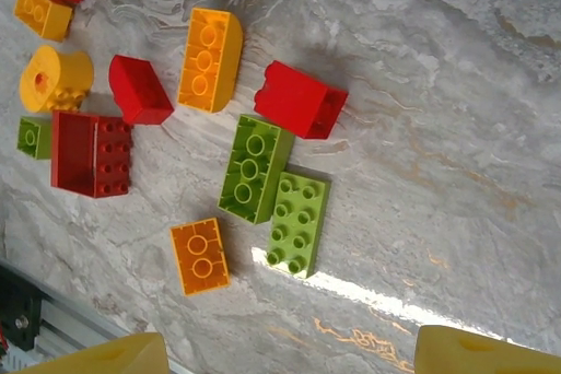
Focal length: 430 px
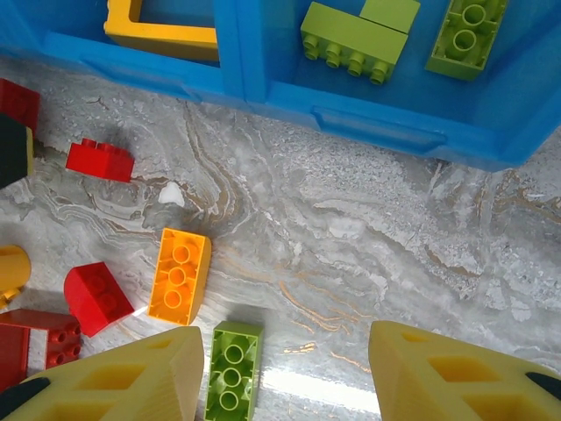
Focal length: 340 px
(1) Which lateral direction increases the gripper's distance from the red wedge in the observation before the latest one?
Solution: Right.
